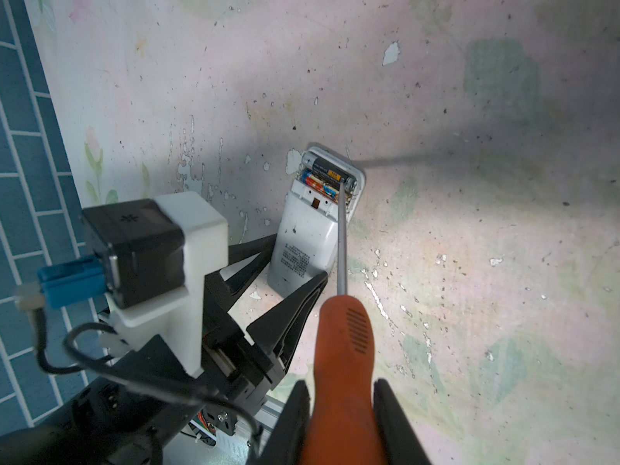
Query: How far away from the viewer does point (284,151) sit in m?
Result: Approximately 0.228 m.
Query: Point (582,190) vs point (283,123), which is nearer the lens?
Result: It's point (582,190).
Query: Does point (139,224) fall at a range of less than 0.2 m from the camera? Return a boolean.
Result: true
Query: Say the depth of point (141,45). Measure in m.
Result: I'd say 0.313 m.
Query: Find the distance between point (253,370) and the camera. Measure in m.
Result: 0.166 m or so.
Query: What depth would a depth sensor at the camera report for point (426,14) in m?
Result: Depth: 0.150 m.
